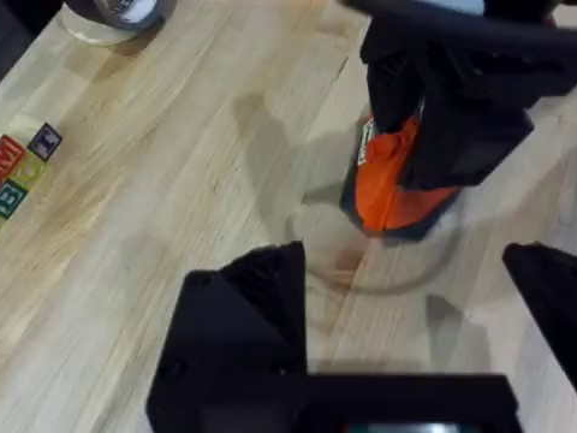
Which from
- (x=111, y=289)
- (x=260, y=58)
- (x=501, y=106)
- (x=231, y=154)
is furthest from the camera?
(x=260, y=58)

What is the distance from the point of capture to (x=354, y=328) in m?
0.342

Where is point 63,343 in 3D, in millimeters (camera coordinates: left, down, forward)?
(179, 101, 356)

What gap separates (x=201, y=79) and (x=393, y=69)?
0.807 ft

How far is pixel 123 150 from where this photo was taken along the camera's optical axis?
1.373 feet

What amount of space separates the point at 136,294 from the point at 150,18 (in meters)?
0.276

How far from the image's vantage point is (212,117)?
42.5cm

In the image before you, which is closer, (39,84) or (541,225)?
(541,225)

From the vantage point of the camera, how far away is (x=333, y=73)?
17.08 inches

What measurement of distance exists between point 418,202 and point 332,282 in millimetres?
94

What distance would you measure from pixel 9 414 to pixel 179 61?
343mm

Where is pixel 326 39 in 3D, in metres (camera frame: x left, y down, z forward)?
(-0.039, -0.182, 0.450)

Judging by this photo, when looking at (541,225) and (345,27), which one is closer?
(541,225)

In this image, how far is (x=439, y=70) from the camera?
0.630 feet

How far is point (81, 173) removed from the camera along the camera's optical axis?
0.412 metres

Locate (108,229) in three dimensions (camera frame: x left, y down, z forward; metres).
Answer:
(0.157, 0.011, 0.390)

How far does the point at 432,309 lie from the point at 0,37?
1905mm

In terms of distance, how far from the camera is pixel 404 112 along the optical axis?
10.75 inches

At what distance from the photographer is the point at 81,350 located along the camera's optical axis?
0.352 m

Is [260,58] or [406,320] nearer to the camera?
[406,320]

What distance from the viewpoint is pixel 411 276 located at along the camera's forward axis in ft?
1.160

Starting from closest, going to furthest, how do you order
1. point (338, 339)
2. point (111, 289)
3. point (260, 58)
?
point (338, 339) → point (111, 289) → point (260, 58)

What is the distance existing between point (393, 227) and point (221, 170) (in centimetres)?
16.6
